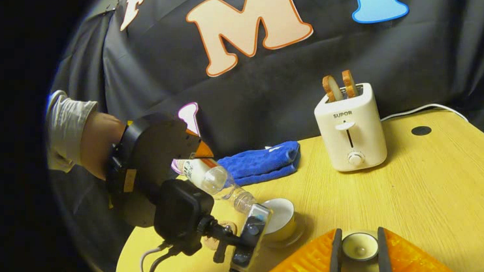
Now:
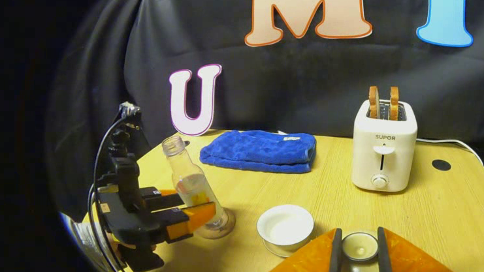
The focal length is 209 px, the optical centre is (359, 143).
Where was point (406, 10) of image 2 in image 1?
[336, 2]
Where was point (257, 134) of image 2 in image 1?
[246, 154]
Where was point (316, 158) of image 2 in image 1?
[300, 158]
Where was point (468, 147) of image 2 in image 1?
[447, 107]
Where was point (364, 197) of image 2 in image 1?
[347, 180]
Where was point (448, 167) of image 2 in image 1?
[428, 130]
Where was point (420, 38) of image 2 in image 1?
[358, 21]
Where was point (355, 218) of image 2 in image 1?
[341, 201]
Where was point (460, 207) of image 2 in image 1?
[448, 164]
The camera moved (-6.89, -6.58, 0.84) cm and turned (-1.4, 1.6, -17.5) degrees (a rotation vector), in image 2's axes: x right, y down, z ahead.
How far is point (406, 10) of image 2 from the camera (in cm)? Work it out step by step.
In image 1: (336, 2)
Lens distortion: too large to triangulate
Depth by eye ≈ 46.7 cm
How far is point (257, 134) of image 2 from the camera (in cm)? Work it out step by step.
In image 1: (246, 154)
Lens distortion: too large to triangulate
Depth by eye ≈ 63.7 cm
